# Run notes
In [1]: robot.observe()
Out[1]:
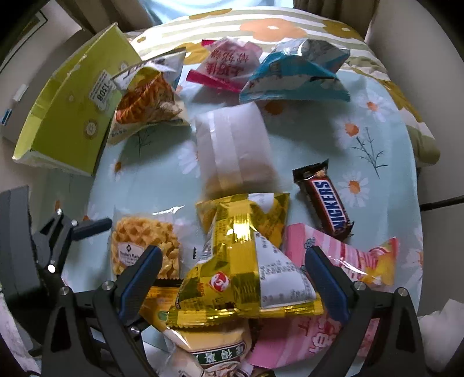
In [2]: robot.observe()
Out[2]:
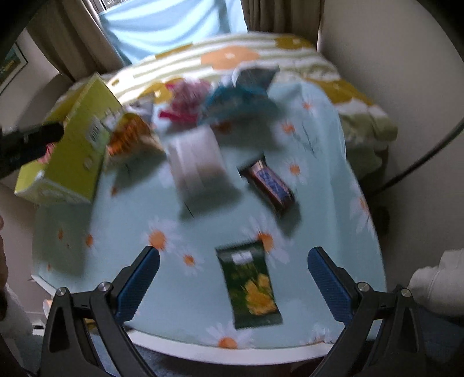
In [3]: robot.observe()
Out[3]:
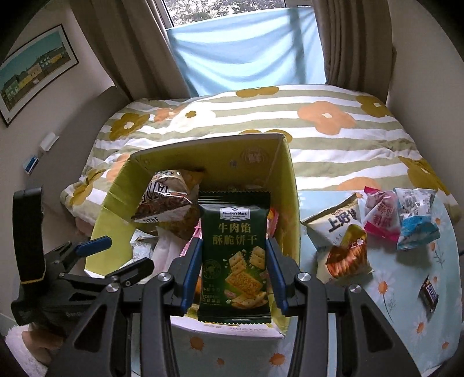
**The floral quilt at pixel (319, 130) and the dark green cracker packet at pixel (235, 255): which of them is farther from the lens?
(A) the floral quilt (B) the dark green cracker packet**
A

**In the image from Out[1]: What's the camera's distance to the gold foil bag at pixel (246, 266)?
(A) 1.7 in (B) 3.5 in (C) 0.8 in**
B

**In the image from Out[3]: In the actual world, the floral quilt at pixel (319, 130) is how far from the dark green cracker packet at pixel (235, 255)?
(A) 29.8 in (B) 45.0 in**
A

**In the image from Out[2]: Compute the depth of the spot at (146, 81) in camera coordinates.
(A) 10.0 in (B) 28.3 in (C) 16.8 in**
B

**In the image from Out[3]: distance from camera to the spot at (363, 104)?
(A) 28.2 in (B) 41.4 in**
A

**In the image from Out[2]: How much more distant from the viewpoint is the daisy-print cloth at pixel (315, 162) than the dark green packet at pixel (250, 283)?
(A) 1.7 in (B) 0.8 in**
A

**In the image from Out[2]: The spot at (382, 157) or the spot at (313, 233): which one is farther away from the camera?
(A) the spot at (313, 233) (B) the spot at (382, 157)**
B

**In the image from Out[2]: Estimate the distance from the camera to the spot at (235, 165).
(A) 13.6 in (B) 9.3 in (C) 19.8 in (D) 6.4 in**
B

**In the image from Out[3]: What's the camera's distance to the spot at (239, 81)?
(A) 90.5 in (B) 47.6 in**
B

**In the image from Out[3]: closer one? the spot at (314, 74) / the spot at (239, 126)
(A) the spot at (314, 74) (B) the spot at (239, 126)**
B

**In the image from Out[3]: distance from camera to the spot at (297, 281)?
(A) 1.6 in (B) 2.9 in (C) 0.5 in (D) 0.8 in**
B

